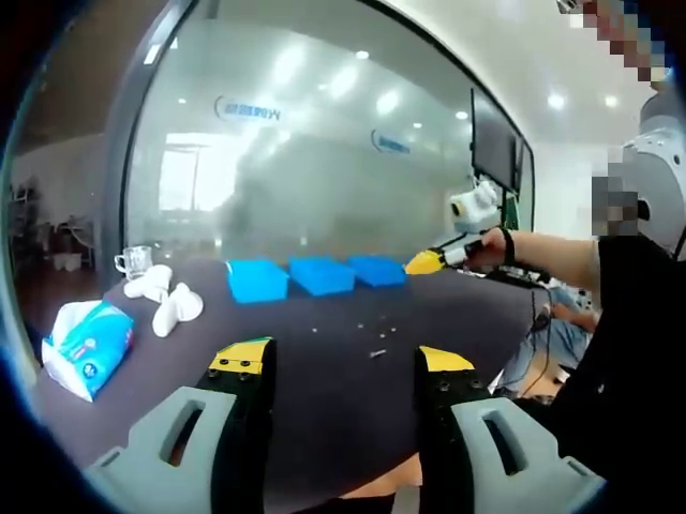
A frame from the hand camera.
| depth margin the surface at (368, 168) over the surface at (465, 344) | 24.0 inches. |
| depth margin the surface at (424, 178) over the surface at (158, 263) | 22.6 inches. |
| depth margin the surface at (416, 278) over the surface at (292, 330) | 14.1 inches. |
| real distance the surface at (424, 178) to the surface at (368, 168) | 15.0 inches. |
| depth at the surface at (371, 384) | 8.6 inches. |
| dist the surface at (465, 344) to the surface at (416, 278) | 15.3 inches. |
